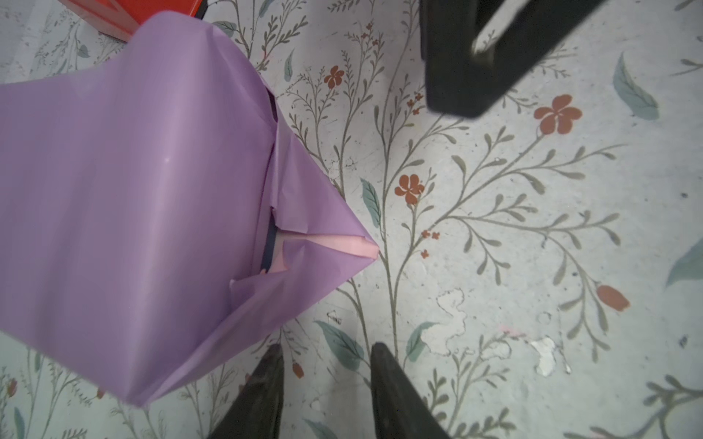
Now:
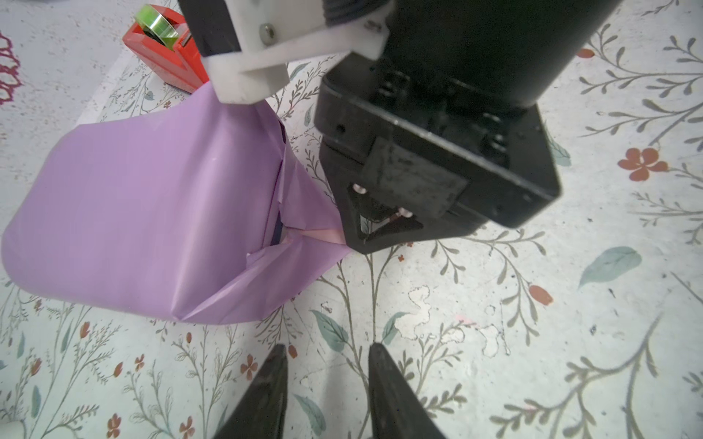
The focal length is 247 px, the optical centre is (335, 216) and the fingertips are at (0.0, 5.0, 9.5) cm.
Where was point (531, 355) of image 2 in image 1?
[599, 373]
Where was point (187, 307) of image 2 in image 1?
[151, 382]
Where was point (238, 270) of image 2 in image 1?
[220, 312]
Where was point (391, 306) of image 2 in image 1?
[415, 314]
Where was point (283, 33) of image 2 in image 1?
out of view
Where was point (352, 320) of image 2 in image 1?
[367, 332]
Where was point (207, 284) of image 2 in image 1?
[176, 339]
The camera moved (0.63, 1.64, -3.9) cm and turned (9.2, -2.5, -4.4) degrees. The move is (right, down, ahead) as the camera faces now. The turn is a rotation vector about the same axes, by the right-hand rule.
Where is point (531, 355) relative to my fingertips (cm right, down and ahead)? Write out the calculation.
Match in image 1: (599, 373)
Lens distortion: small
Corrected for the turn = (599, 373) rotated by (-9.2, 2.5, 4.4) degrees = (647, 472)
Disparity in y = 472 - 355 = 117 px
Pixels from centre = 472 - 216 = 256 px
Depth = (focal length * move down - pixels from centre * move ahead) / disparity = (247 * 1.64 - 256 * (-3.9)) / 117 = (405.08 - (-998.4)) / 117 = 1403.48 / 117 = 12.0 cm
Right of the camera ≈ 9.6 cm
Down from the camera ≈ 6.3 cm
Offset = (right, down, depth) - fingertips = (9.6, 6.3, 12.0) - (0.0, 5.0, 9.5) = (9.6, 1.3, 2.5) cm
Is that point where the fingertips would close? no
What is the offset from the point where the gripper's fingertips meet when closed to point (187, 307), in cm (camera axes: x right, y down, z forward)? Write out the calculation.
Match in image 1: (151, 382)
Lens distortion: small
Corrected for the turn = (151, 382) rotated by (-9.2, 2.5, 4.4) degrees = (131, 423)
Disparity in y = 423 - 307 = 116 px
Pixels from centre = 423 - 216 = 207 px
Depth = (focal length * move down - pixels from centre * move ahead) / disparity = (247 * 1.64 - 207 * (-3.9)) / 116 = (405.08 - (-807.3)) / 116 = 1212.38 / 116 = 10.5 cm
Right of the camera ≈ -6.3 cm
Down from the camera ≈ 3.6 cm
Offset = (right, down, depth) - fingertips = (-6.3, 3.6, 10.5) - (0.0, 5.0, 9.5) = (-6.3, -1.4, 1.0) cm
Is that point where the fingertips would close? no
